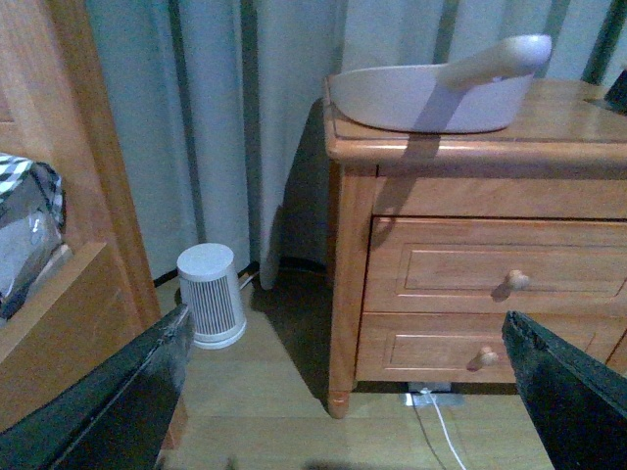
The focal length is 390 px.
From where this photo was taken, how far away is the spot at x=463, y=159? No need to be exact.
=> The spot at x=463, y=159 sits about 0.40 m away.
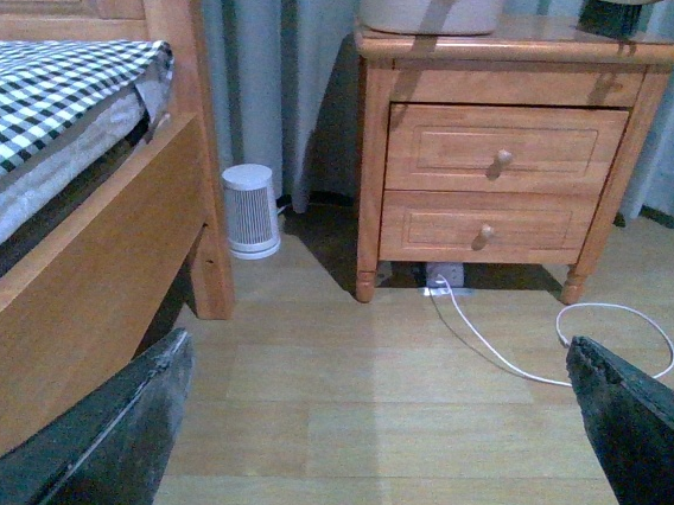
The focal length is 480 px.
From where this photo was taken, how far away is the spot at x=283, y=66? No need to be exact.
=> The spot at x=283, y=66 sits about 1.04 m away.
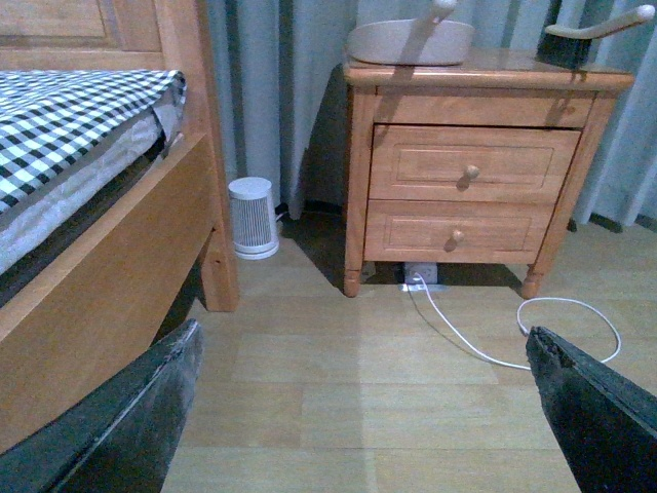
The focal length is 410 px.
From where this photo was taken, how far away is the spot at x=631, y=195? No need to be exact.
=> The spot at x=631, y=195 sits about 1.12 m away.
